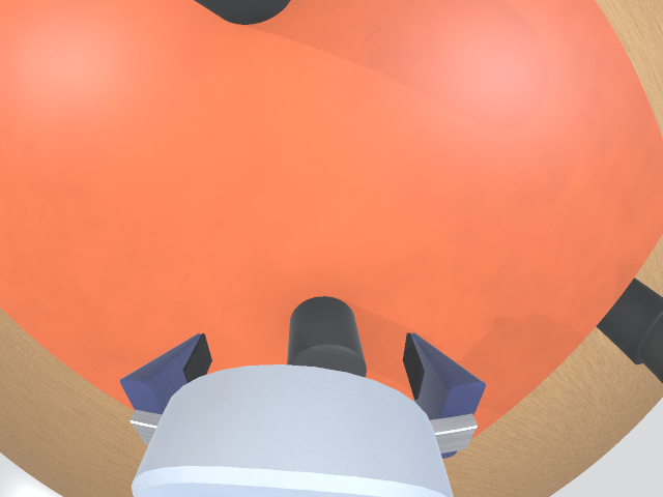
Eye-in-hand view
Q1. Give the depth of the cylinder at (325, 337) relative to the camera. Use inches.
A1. Somewhere near 6 in.

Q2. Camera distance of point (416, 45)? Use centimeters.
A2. The camera is 14 cm from point (416, 45).

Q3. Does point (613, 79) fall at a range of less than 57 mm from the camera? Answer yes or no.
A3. no

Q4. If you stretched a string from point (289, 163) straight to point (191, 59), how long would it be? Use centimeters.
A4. The distance is about 8 cm.

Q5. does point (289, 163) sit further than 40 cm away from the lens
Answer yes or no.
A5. no

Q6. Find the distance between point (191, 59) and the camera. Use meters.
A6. Approximately 0.13 m.

